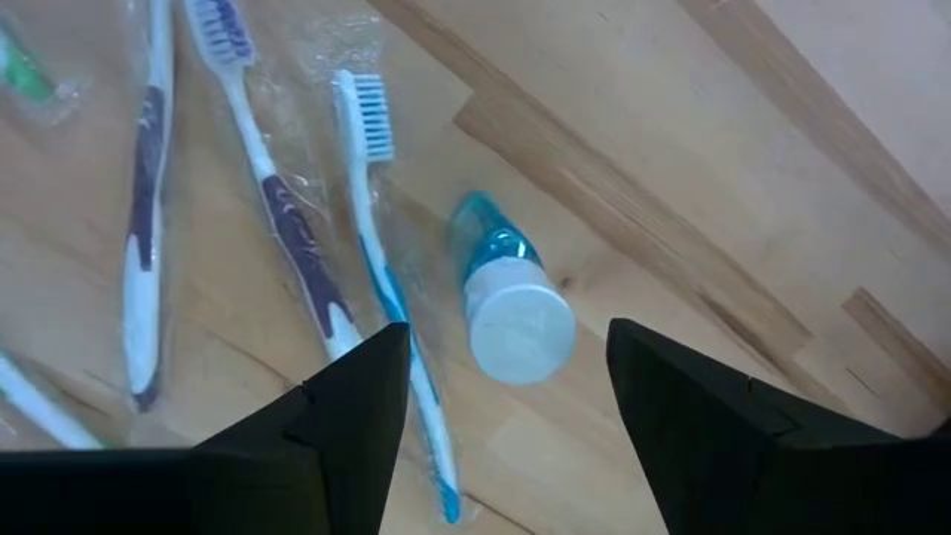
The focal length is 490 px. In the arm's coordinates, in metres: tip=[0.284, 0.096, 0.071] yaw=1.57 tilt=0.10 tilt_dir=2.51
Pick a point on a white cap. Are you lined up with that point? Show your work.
White cap: pixel (511, 311)
Spot straight below the gripper: (520, 345)
Offset right in the image ≈ -0.003 m
Offset up in the image ≈ 0.011 m
Image right, in the arm's axes = (cos(yaw), sin(yaw)) = (cos(1.57), sin(1.57)) = (0.001, 1.000)
Image up, in the arm's axes = (-sin(yaw), cos(yaw)) = (-1.000, 0.001)
Move = offset right × image right + offset up × image up = -0.003 × (0.001, 1.000) + 0.011 × (-1.000, 0.001) = (-0.011, -0.003) m
Goal = tip + move = (0.284, 0.096) + (-0.011, -0.003) = (0.273, 0.093) m
Distance to move = √((-0.011)² + (-0.003)²) = 0.011 m
Lined up (within 0.02 m)? 0.011 < 0.02, so yes
